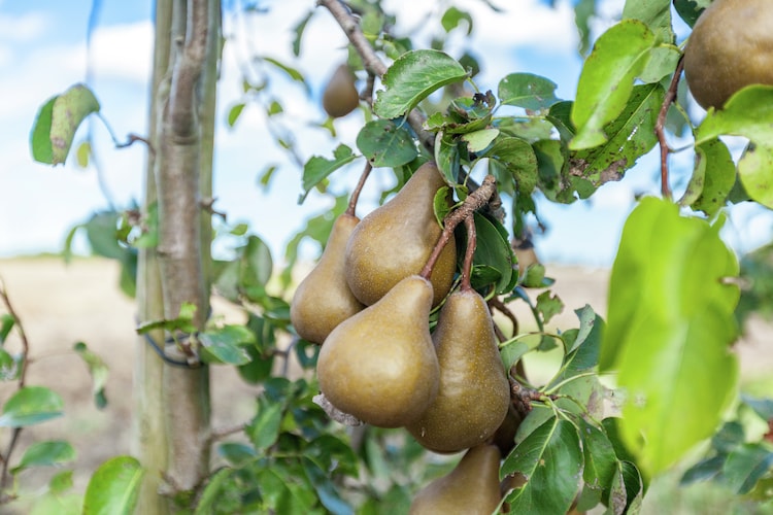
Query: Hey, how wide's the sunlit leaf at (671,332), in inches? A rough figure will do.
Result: around 2 in
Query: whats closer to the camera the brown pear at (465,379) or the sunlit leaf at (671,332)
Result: the sunlit leaf
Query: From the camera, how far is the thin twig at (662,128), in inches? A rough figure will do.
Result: around 24 in
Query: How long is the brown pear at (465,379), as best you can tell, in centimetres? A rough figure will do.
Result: around 10 cm
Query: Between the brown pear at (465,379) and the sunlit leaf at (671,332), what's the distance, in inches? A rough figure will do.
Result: around 8 in
